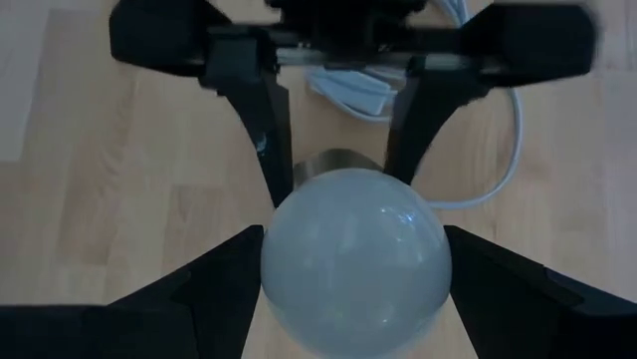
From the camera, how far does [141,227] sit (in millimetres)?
256

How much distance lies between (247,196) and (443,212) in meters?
0.157

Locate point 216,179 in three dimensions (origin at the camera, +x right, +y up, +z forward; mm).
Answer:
(-85, 1, 261)

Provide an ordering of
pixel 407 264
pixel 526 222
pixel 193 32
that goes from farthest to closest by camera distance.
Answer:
pixel 526 222
pixel 193 32
pixel 407 264

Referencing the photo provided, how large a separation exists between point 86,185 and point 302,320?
255mm

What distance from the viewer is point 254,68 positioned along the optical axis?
130mm

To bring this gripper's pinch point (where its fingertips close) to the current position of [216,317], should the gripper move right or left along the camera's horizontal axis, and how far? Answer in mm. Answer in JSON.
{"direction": "left", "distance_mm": 33}

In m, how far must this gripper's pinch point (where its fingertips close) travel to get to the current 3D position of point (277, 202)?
0.059

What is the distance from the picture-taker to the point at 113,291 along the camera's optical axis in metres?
0.250

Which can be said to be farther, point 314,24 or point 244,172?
point 244,172

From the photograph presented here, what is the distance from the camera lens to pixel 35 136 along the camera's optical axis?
0.267m

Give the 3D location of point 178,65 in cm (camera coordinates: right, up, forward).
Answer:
(-5.7, 4.6, 12.8)

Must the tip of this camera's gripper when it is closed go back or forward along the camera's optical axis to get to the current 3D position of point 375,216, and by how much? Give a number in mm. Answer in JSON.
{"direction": "back", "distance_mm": 19}

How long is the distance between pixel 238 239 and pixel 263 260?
0.010 meters

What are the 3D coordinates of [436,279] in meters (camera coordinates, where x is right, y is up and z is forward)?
(0.032, -0.027, 0.090)

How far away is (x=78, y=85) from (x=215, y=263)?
0.287 m

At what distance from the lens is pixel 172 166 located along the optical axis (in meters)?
0.263

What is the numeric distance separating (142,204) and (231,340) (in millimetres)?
219

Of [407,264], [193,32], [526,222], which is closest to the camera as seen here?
[407,264]

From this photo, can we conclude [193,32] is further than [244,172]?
No

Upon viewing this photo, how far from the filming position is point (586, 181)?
0.845 ft

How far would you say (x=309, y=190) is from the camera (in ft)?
0.324

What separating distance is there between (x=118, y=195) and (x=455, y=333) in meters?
0.286

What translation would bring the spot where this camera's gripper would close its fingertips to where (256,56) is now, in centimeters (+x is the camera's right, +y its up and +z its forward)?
(-3.7, 6.9, 2.1)

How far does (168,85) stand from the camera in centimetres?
27.2

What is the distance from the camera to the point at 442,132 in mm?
264
